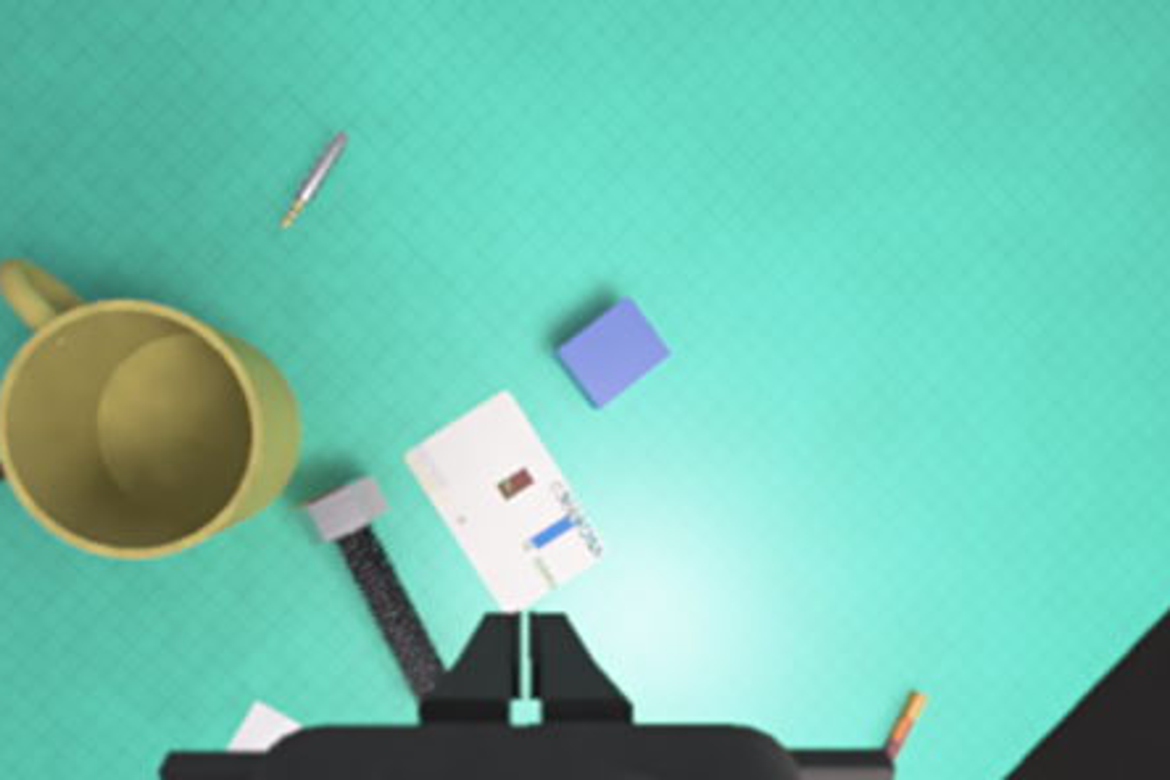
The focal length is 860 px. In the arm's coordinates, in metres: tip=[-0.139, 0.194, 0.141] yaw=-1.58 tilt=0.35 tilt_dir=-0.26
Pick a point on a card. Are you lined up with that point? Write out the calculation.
Card: at (507, 501)
Going straight down, the gripper lands at: (483, 523)
Gap right in the image ~ 0.011 m
Gap up in the image ~ 0.009 m
Image right, in the arm's axes = (cos(yaw), sin(yaw)) = (cos(-1.58), sin(-1.58)) = (-0.009, -1.000)
Image up, in the arm's axes = (-sin(yaw), cos(yaw)) = (1.000, -0.009)
Move = gap right * image right + gap up * image up = 0.011 * (-0.009, -1.000) + 0.009 * (1.000, -0.009) = (0.009, -0.011) m
New position = tip + move = (-0.139, 0.194) + (0.009, -0.011) = (-0.130, 0.183) m
Distance to move = sqrt(0.009**2 + (-0.011)**2) = 0.014 m
Lined up (within 0.02 m)? 0.014 < 0.02, so yes
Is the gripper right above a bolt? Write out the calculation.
Bolt: at (375, 575)
Going straight down, the gripper lands at: (483, 523)
Gap right in the image ~ -0.046 m
Gap up in the image ~ -0.018 m
Image right, in the arm's axes = (cos(yaw), sin(yaw)) = (cos(-1.58), sin(-1.58)) = (-0.009, -1.000)
Image up, in the arm's axes = (-sin(yaw), cos(yaw)) = (1.000, -0.009)
Move = gap right * image right + gap up * image up = -0.046 * (-0.009, -1.000) + (-0.018) * (1.000, -0.009) = (-0.018, 0.046) m
New position = tip + move = (-0.139, 0.194) + (-0.018, 0.046) = (-0.157, 0.240) m
Distance to move = sqrt((-0.018)**2 + 0.046**2) = 0.049 m
Lined up (within 0.02 m)? 0.049 >= 0.02, so no
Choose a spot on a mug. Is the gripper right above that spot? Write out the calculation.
Mug: at (138, 420)
Going straight down, the gripper lands at: (483, 523)
Gap right in the image ~ -0.144 m
Gap up in the image ~ 0.046 m
Image right, in the arm's axes = (cos(yaw), sin(yaw)) = (cos(-1.58), sin(-1.58)) = (-0.009, -1.000)
Image up, in the arm's axes = (-sin(yaw), cos(yaw)) = (1.000, -0.009)
Move = gap right * image right + gap up * image up = -0.144 * (-0.009, -1.000) + 0.046 * (1.000, -0.009) = (0.047, 0.144) m
New position = tip + move = (-0.139, 0.194) + (0.047, 0.144) = (-0.092, 0.338) m
Distance to move = sqrt(0.047**2 + 0.144**2) = 0.151 m
Lined up (within 0.02 m)? 0.151 >= 0.02, so no
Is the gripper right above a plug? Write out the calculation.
Plug: at (317, 175)
Going straight down, the gripper lands at: (483, 523)
Gap right in the image ~ -0.067 m
Gap up in the image ~ 0.145 m
Image right, in the arm's axes = (cos(yaw), sin(yaw)) = (cos(-1.58), sin(-1.58)) = (-0.009, -1.000)
Image up, in the arm's axes = (-sin(yaw), cos(yaw)) = (1.000, -0.009)
Move = gap right * image right + gap up * image up = -0.067 * (-0.009, -1.000) + 0.145 * (1.000, -0.009) = (0.146, 0.066) m
New position = tip + move = (-0.139, 0.194) + (0.146, 0.066) = (0.007, 0.260) m
Distance to move = sqrt(0.146**2 + 0.066**2) = 0.160 m
Lined up (within 0.02 m)? 0.160 >= 0.02, so no
